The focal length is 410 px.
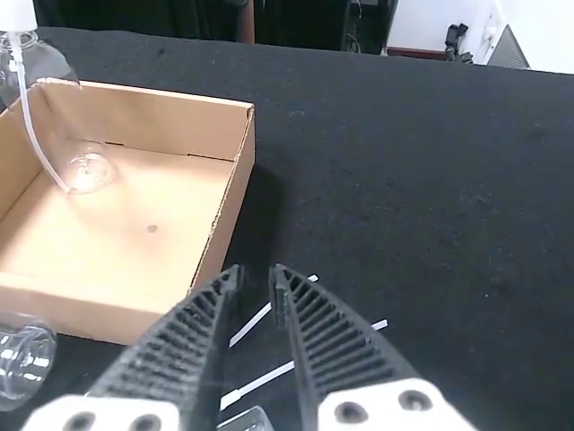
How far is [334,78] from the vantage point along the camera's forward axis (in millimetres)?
406

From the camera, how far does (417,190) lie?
313 mm

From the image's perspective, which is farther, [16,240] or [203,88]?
[203,88]

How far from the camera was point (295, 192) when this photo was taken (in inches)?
12.21

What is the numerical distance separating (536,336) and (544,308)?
0.022 meters

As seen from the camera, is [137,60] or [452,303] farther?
[137,60]

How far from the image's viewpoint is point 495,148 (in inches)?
13.62

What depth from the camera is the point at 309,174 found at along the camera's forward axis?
32.2cm

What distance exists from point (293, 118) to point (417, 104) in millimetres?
118

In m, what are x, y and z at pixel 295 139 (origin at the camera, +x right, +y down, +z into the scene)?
(0.012, -0.061, 0.348)

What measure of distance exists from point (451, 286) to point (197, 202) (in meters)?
0.184

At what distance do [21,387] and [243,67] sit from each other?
0.329 m

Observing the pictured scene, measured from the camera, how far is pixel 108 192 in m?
0.306

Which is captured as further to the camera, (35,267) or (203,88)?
(203,88)

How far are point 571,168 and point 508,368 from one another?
0.640 ft

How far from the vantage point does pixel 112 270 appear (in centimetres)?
26.5

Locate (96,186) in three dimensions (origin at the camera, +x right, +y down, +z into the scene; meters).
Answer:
(-0.139, -0.019, 0.307)

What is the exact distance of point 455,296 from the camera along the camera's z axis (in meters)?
0.257

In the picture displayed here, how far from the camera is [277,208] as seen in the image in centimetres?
29.9

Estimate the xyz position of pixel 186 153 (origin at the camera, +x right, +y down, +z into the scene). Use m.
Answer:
(-0.077, -0.046, 0.327)

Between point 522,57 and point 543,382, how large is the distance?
1.089 m
